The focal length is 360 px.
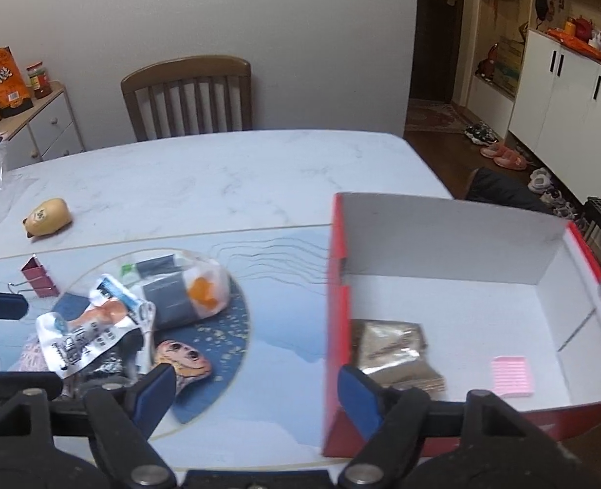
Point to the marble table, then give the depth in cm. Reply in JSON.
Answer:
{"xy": [218, 171], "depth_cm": 57.0}

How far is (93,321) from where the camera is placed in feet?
0.991

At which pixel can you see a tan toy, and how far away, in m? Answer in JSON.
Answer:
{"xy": [48, 217], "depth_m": 0.434}

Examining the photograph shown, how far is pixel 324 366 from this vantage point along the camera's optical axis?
0.323 metres

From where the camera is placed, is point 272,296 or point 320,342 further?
point 272,296

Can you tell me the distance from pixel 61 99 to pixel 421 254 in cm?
132.0

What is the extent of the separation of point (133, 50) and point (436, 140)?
2.079m

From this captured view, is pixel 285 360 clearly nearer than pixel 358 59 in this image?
Yes

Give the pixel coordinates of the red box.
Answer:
[335,322]

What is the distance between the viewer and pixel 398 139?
0.670 m

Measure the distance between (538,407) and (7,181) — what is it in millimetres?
945

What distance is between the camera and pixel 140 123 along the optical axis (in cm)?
117.8

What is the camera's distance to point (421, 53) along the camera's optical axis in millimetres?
2611

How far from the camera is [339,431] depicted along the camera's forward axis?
20.9 centimetres

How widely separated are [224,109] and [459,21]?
2.447 metres

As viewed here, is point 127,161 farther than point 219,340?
Yes

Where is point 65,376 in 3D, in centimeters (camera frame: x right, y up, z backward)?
(-20.9, -11.4, -25.8)

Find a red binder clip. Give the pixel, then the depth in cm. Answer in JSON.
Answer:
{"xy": [40, 279], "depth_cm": 35.1}

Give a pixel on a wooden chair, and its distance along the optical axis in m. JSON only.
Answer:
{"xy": [189, 93], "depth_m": 1.191}

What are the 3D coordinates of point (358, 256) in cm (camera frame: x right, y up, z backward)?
(6.2, -1.2, -38.5)

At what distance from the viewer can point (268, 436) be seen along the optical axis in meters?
0.270

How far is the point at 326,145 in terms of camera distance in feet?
2.092
